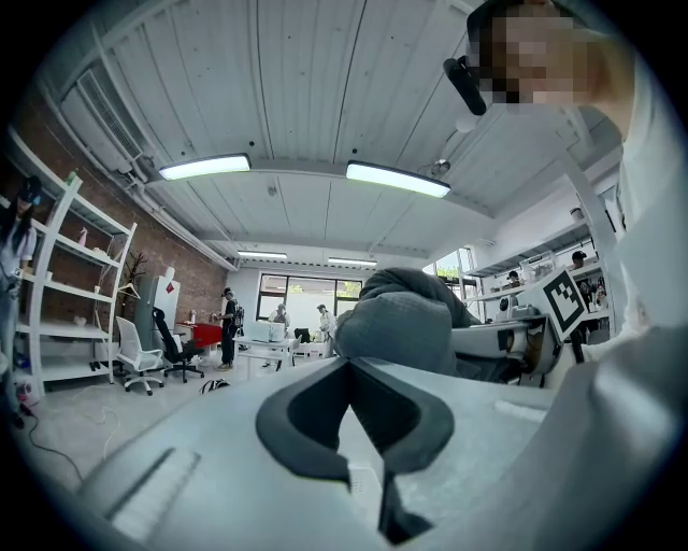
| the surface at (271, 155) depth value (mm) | 1545 |
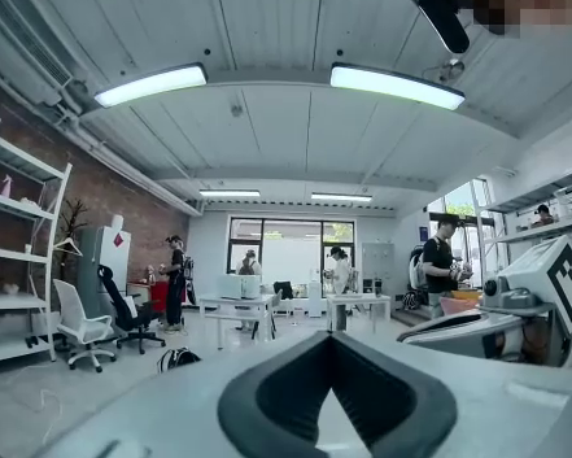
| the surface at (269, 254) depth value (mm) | 5023 |
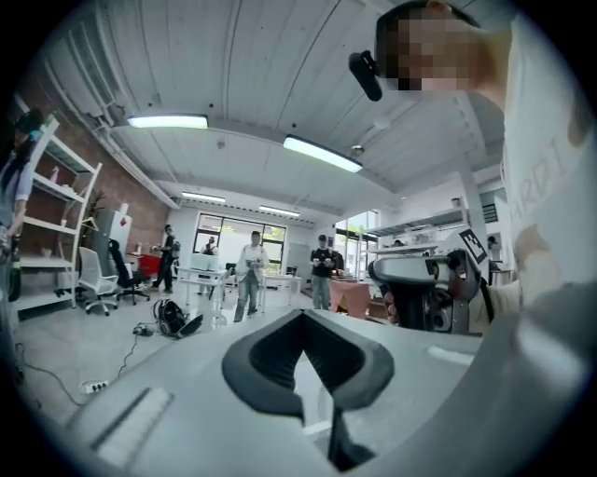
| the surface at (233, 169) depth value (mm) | 2693 |
